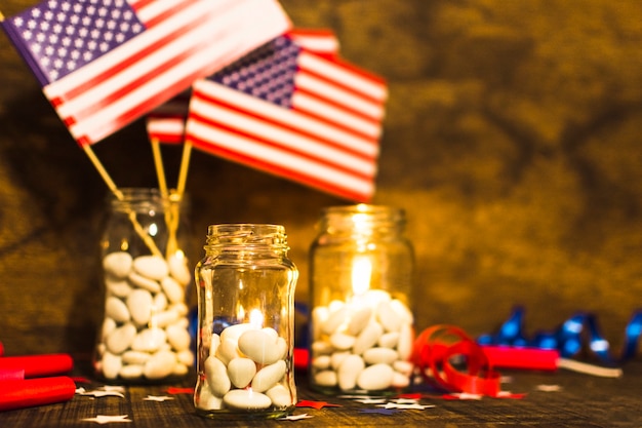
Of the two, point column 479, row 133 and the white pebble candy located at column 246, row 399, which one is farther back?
Point column 479, row 133
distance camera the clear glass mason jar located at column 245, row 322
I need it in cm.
Approximately 76.0 cm
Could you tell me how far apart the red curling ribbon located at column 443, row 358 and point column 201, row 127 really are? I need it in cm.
Approximately 23.2 cm
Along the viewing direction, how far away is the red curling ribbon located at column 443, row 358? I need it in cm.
Approximately 86.8 cm
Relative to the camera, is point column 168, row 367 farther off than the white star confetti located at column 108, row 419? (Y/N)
Y
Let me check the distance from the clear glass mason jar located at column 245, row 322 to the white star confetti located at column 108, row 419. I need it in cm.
Approximately 9.7 cm
